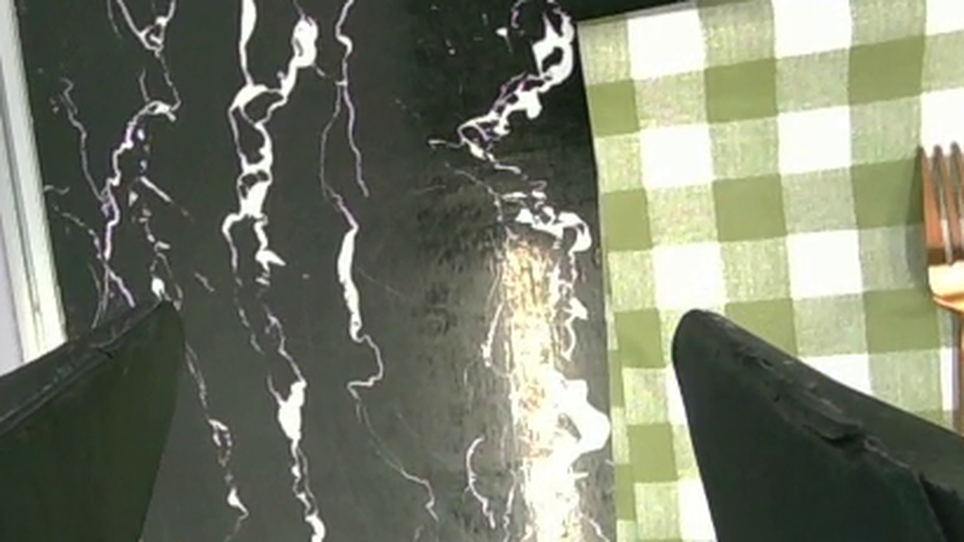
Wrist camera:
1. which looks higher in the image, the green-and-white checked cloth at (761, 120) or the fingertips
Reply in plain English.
In the image, the green-and-white checked cloth at (761, 120) appears higher than the fingertips.
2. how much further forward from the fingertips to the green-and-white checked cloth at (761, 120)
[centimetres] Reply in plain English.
Along where the gripper points, the separation between its tips and the green-and-white checked cloth at (761, 120) is 16.6 cm.
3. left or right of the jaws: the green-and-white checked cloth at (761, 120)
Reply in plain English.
To grasp the green-and-white checked cloth at (761, 120), the jaws have to slide right.
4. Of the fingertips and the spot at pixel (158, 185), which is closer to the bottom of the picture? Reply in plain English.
The fingertips are nearer the bottom of the picture than the spot at pixel (158, 185).
